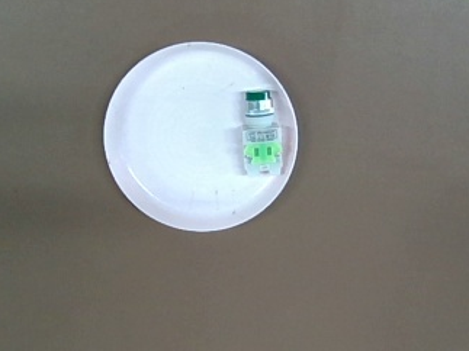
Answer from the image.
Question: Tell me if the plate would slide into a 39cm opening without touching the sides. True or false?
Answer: true

